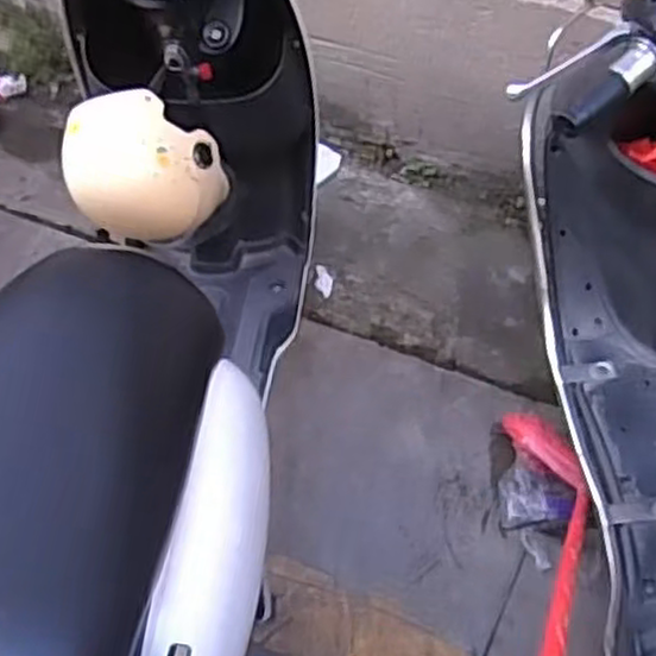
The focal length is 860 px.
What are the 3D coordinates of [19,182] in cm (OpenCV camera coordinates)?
(-75.3, -35.7, 215.0)

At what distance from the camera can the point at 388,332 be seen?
5.962 ft

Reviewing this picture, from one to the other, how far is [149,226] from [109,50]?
10.57 inches

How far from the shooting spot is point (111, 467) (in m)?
0.75

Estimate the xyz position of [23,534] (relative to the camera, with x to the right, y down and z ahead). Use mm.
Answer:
(-241, 164, 697)

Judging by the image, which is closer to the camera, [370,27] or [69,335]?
[69,335]

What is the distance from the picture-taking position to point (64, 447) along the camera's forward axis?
75.7 cm

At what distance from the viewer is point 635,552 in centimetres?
116.2

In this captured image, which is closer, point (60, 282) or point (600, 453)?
point (60, 282)

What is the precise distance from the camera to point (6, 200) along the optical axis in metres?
2.11

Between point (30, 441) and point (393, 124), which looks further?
point (393, 124)

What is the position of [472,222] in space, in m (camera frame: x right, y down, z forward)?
(0.352, -0.256, 2.064)

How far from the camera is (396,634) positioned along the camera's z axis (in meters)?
1.38

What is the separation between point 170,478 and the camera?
758 mm

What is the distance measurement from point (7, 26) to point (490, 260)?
153.5 cm

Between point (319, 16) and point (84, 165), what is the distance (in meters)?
0.92

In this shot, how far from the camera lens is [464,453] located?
1.59 metres

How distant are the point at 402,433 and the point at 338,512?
0.20 m

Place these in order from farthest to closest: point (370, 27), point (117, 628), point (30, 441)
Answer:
point (370, 27)
point (30, 441)
point (117, 628)

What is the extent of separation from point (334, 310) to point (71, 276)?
3.285 ft

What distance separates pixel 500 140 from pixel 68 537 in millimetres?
1546

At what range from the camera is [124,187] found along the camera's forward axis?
1247 millimetres

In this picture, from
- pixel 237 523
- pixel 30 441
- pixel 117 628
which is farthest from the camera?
pixel 237 523
